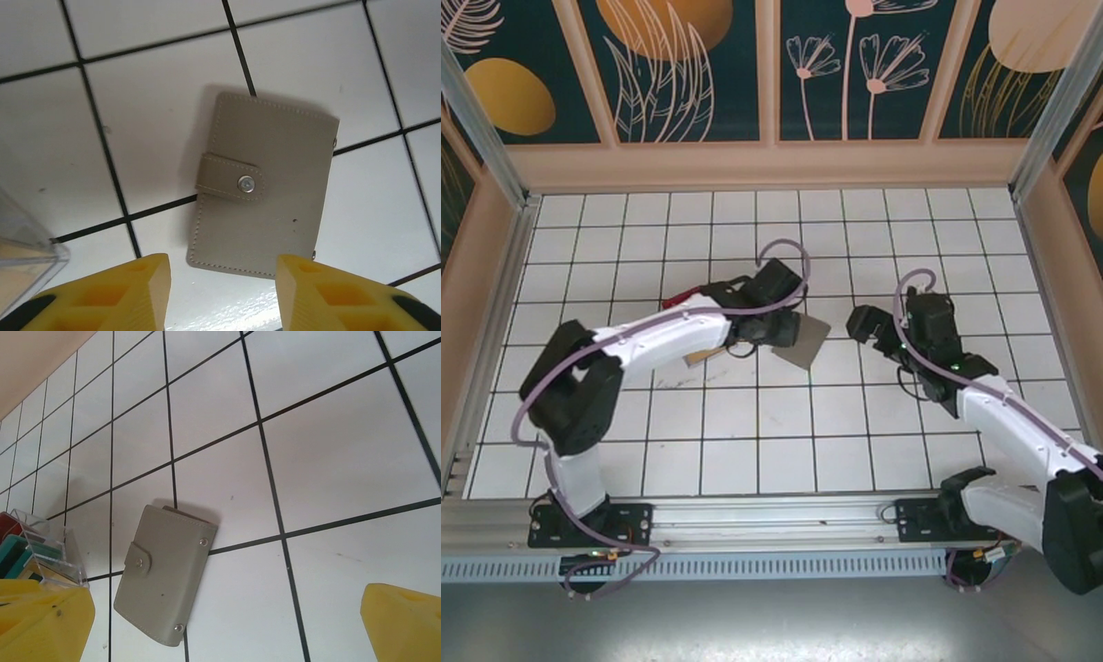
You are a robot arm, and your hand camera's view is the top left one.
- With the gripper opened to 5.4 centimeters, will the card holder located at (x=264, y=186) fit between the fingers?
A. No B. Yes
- A
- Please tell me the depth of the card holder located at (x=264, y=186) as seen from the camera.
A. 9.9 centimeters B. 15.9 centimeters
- B
